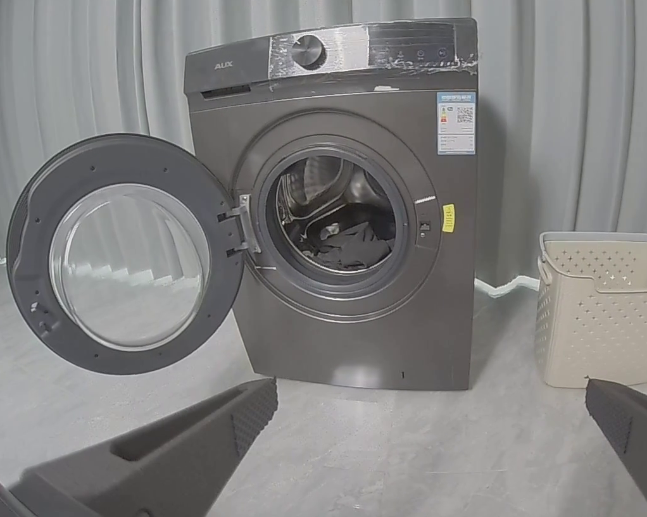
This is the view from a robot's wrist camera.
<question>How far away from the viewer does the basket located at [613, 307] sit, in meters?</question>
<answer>About 0.526 meters.</answer>
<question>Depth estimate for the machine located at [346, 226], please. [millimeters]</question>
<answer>About 944 millimeters.</answer>
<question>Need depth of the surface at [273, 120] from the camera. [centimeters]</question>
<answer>About 60.8 centimeters.</answer>
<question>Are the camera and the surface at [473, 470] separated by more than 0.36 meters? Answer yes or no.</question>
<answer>Yes.</answer>
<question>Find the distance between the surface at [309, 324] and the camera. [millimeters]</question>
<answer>About 797 millimeters.</answer>
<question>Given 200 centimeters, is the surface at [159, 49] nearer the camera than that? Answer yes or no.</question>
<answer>Yes.</answer>
